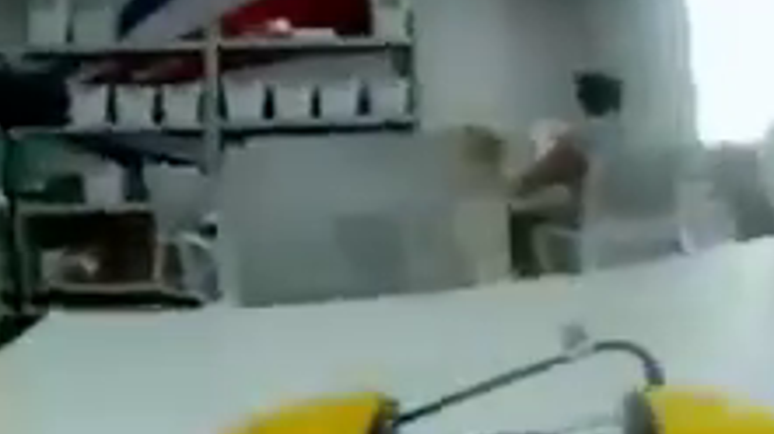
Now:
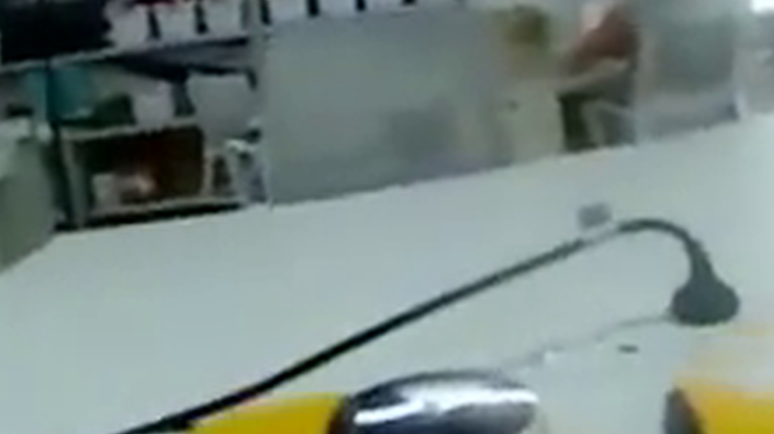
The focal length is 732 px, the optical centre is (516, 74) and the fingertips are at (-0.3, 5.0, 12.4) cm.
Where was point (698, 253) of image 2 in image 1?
[656, 371]
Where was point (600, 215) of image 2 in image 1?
[579, 335]
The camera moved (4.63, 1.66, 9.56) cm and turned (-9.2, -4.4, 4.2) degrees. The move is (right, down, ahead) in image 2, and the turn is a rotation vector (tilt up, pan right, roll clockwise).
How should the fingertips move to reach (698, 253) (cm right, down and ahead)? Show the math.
Same point in image 1: (656, 371)
Lens distortion: too large to triangulate
Depth ~ 36.1 cm
Right of the camera ~ 9.4 cm
Down from the camera ~ 9.2 cm
From the fingertips = (right, down, depth) - fingertips = (9.4, 9.2, 36.1) - (-0.3, 5.0, 12.4) = (9.7, 4.2, 23.7) cm
Between the fingers? no
